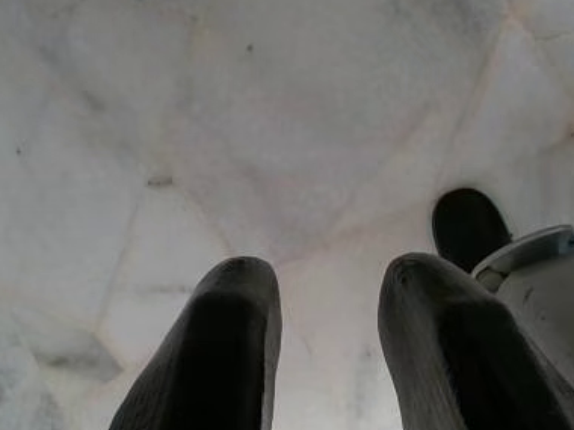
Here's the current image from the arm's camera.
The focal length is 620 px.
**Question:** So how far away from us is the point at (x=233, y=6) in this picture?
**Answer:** Approximately 700 mm.

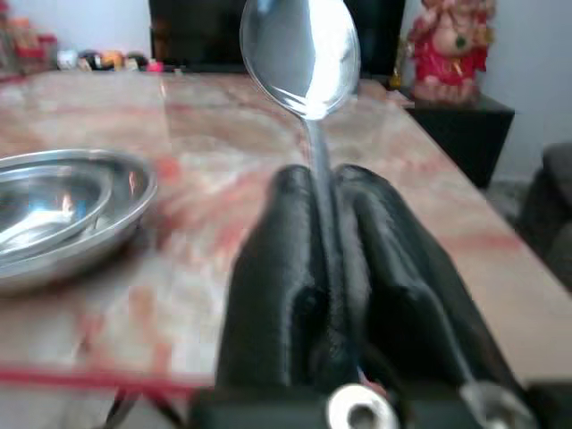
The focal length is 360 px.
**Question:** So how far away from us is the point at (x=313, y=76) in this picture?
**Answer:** Approximately 117 mm.

